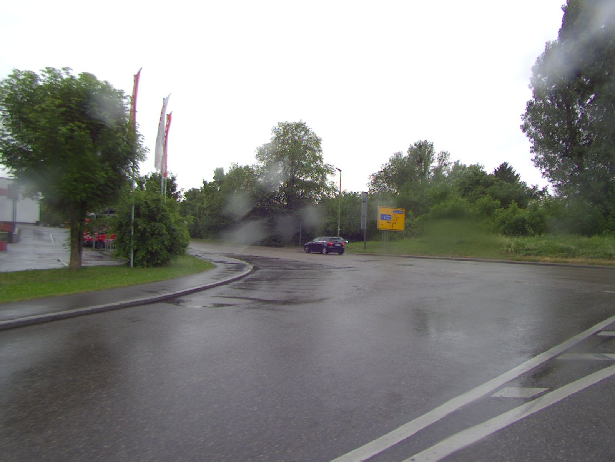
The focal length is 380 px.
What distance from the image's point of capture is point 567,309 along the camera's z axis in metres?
7.68

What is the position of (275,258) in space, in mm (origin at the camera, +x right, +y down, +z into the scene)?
(-4145, 3353, 48084)

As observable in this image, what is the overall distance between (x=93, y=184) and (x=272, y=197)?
37.0 meters

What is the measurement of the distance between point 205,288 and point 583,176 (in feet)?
119

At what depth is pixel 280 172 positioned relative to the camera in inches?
1816

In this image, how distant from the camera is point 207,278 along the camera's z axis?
10.6m

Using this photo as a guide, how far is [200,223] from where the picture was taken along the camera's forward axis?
6353cm

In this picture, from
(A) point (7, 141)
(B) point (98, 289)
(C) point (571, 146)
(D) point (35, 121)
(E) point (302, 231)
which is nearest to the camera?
(B) point (98, 289)

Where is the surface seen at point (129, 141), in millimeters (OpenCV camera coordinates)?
(-5659, -2733, 11825)

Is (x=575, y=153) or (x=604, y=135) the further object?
(x=575, y=153)

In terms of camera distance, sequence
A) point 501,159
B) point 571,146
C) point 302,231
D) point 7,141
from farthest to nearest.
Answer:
point 501,159 → point 302,231 → point 571,146 → point 7,141

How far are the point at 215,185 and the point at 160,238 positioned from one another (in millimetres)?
45859

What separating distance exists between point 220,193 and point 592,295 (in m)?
53.7

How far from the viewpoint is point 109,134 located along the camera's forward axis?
11.2 meters

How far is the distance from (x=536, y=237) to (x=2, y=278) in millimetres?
27579

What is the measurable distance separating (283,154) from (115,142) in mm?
34650

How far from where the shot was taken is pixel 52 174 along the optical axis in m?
10.3

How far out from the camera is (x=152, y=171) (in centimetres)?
2400

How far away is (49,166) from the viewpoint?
34.8 ft

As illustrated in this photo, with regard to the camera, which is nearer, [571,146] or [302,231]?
[571,146]

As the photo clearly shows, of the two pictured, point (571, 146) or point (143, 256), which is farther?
point (571, 146)

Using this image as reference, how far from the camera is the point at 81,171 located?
10570 mm

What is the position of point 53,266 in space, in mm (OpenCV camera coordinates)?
(-8496, 1132, 12298)
